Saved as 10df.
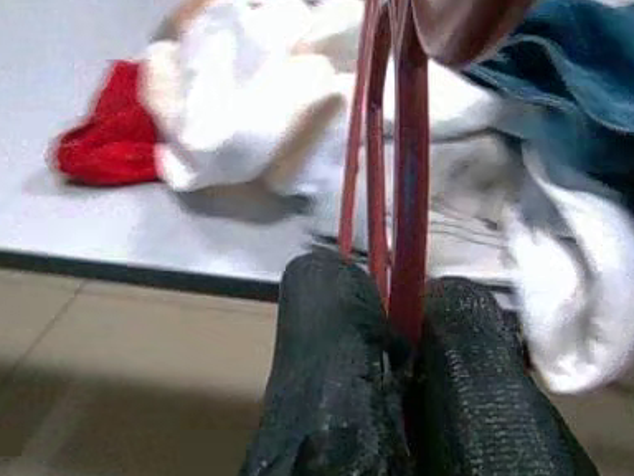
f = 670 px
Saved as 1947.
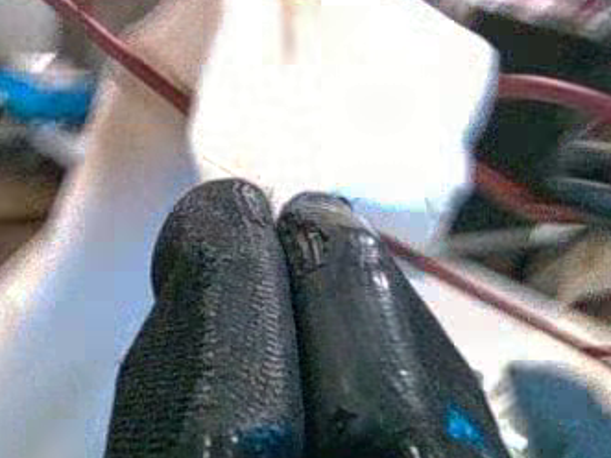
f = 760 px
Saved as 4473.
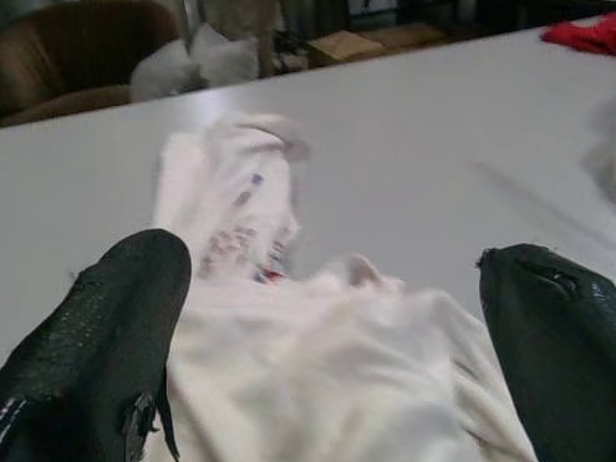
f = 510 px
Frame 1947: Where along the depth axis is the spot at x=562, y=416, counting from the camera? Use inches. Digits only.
21.4
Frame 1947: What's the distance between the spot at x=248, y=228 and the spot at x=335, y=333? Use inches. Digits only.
0.7
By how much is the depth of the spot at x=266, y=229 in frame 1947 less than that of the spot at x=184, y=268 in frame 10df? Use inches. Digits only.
11.6
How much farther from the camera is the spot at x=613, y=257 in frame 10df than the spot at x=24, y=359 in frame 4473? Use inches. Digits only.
9.3
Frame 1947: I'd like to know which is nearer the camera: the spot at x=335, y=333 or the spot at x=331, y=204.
spot at x=335, y=333
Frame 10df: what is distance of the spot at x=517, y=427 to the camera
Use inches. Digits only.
2.4
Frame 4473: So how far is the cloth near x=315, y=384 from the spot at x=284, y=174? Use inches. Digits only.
10.2
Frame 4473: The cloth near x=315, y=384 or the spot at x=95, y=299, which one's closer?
spot at x=95, y=299
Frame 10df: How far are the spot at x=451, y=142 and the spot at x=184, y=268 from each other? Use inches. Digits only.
6.5
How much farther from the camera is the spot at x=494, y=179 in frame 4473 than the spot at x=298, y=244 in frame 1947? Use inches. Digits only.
13.3
